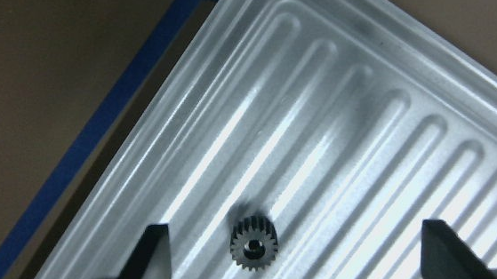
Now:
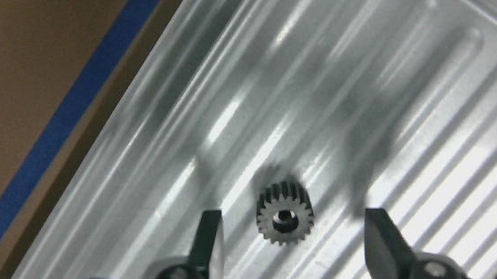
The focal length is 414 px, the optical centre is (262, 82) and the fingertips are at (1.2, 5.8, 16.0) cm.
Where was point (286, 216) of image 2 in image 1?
[255, 245]
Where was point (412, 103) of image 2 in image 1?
[357, 150]
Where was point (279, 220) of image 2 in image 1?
[249, 248]
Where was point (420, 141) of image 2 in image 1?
[364, 181]
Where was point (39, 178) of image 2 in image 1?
[46, 214]
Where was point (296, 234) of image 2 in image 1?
[263, 260]
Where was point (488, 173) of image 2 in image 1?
[421, 208]
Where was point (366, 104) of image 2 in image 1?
[320, 151]
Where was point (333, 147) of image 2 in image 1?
[294, 187]
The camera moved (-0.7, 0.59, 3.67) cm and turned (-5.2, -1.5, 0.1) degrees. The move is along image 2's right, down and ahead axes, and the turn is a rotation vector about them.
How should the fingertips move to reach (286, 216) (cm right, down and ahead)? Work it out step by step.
Match in image 1: (255, 245)
Lens distortion: small
Without the rotation = (255, 245) rotated by (5.2, 1.5, -0.1) degrees = (266, 203)
Disparity in x = 266 − 286 = -20 px
Pixels from centre = 266 − 262 = 4 px
Depth = (focal length × move right − pixels from centre × move ahead) / disparity = (414 × (-0.7) − 4 × 3.67) / (-20) = (-289.8 − 14.68) / (-20) = -304.48 / (-20) = 15.2 cm
Right of the camera = (x − centre x) × depth / focal length = (286 − 262) × 15.2 / 414 = 0.9 cm
Down from the camera = (y − centre y) × depth / focal length = (216 − 82) × 15.2 / 414 = 4.9 cm
From the fingertips = (right, down, depth) − fingertips = (0.9, 4.9, 15.2) − (1.2, 5.8, 16.0) = (-0.3, -0.9, -0.8) cm
Between the fingers? yes
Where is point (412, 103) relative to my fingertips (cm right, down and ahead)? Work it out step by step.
Match in image 1: (357, 150)
Lens distortion: small
Without the rotation = (357, 150) rotated by (5.2, 1.5, -0.1) degrees = (367, 112)
Disparity in x = 367 − 412 = -45 px
Pixels from centre = 367 − 262 = 105 px
Depth = (focal length × move right − pixels from centre × move ahead) / disparity = (414 × (-0.7) − 105 × 3.67) / (-45) = (-289.8 − 385.35) / (-45) = -675.15 / (-45) = 15.0 cm
Right of the camera = (x − centre x) × depth / focal length = (412 − 262) × 15.0 / 414 = 5.4 cm
Down from the camera = (y − centre y) × depth / focal length = (103 − 82) × 15.0 / 414 = 0.8 cm
From the fingertips = (right, down, depth) − fingertips = (5.4, 0.8, 15.0) − (1.2, 5.8, 16.0) = (4.2, -5.0, -1.0) cm
Between the fingers? no
